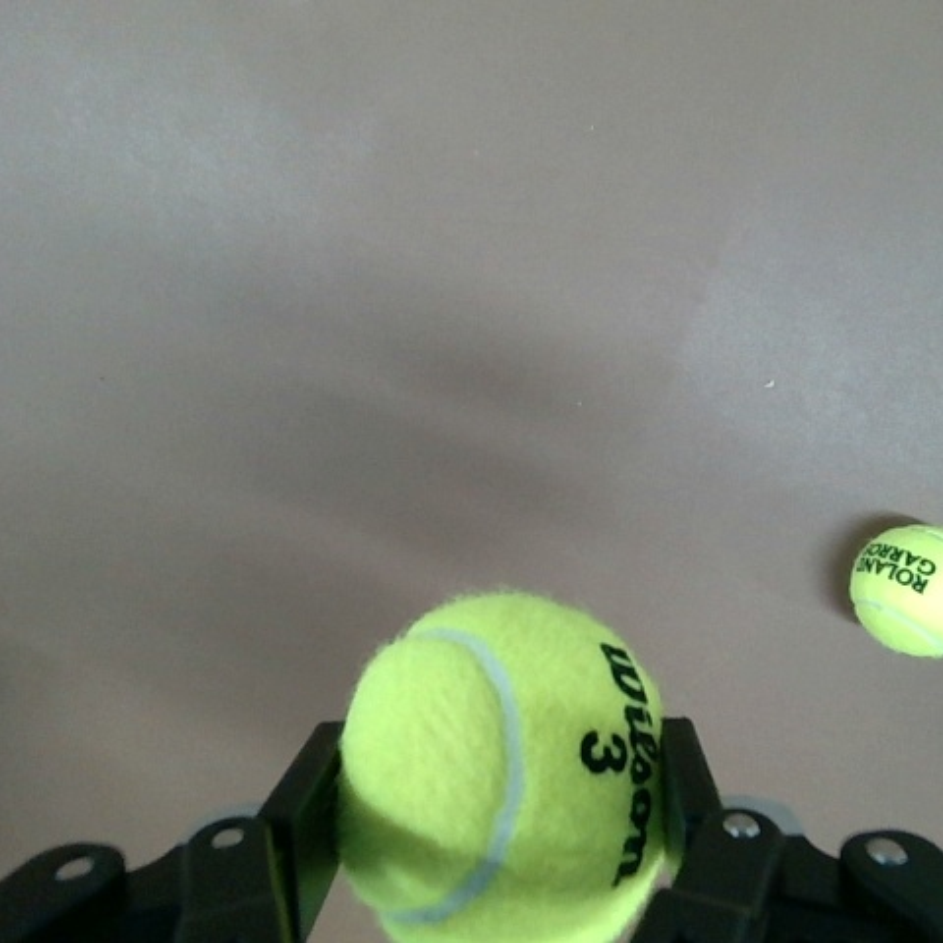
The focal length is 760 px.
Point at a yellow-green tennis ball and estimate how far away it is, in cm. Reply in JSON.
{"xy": [924, 590], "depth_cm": 36.9}
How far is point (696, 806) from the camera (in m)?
0.12
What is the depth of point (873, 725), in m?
0.44
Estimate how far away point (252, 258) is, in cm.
45.6
